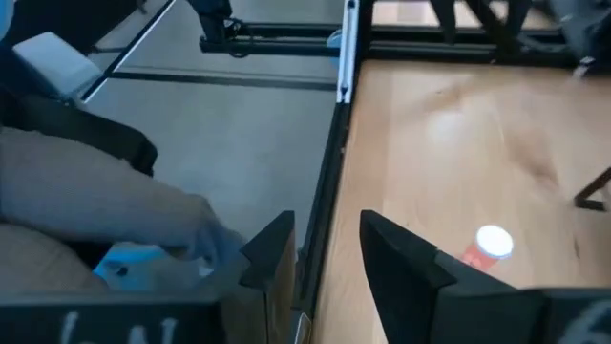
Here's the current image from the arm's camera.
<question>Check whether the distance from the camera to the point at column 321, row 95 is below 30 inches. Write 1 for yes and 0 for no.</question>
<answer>0</answer>
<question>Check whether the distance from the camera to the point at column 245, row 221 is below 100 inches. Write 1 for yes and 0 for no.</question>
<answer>1</answer>
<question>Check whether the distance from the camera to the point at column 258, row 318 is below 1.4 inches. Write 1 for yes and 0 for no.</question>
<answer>0</answer>
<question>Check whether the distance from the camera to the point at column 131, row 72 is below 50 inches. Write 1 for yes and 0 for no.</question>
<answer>0</answer>
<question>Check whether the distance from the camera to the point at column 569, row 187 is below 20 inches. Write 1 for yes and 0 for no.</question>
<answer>1</answer>
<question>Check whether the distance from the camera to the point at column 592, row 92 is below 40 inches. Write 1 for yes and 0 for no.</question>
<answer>1</answer>
